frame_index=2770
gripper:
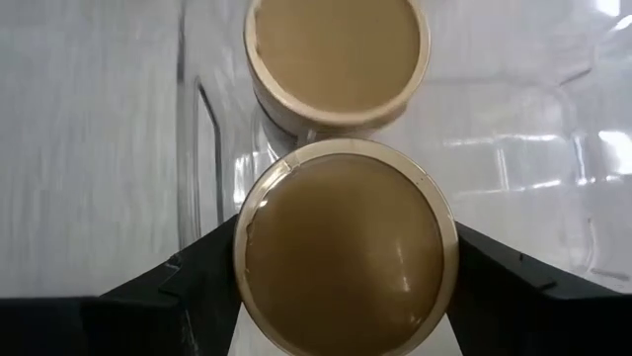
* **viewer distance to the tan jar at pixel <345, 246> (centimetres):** 8.3
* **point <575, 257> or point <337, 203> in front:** point <337, 203>
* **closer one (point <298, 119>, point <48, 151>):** point <298, 119>
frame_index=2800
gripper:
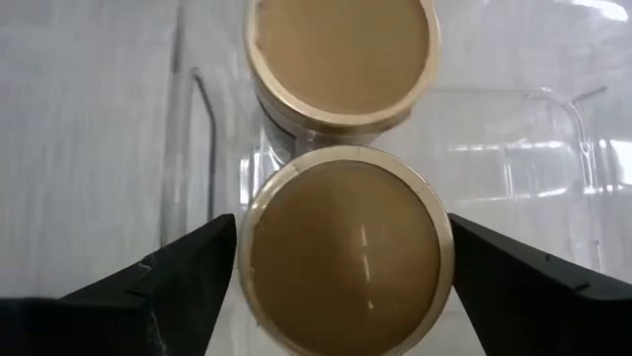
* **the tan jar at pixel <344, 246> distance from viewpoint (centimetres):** 8.8
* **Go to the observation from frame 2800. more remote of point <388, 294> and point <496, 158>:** point <496, 158>
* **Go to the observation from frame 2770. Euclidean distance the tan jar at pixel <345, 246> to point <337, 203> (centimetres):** 1.1
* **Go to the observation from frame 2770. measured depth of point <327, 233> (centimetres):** 8.4
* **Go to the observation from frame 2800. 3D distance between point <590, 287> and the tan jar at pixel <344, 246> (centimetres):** 5.2
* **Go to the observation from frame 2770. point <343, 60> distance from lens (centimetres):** 10.1
